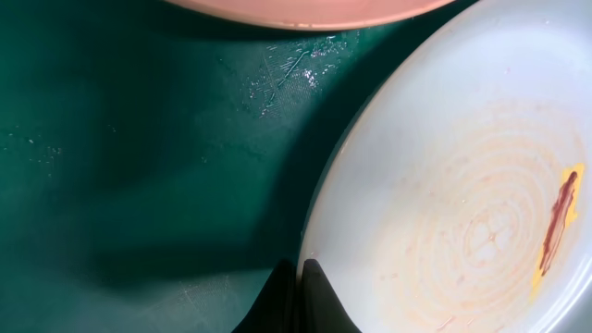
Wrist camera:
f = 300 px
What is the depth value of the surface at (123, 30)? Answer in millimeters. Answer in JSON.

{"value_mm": 72}

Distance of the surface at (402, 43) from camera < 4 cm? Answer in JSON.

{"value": false}

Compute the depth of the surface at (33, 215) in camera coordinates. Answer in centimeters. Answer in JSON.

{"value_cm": 7.6}

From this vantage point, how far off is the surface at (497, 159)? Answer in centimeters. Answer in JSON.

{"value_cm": 11.5}

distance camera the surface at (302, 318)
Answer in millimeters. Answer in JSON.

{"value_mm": 70}

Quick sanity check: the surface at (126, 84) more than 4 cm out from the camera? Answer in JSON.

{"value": true}

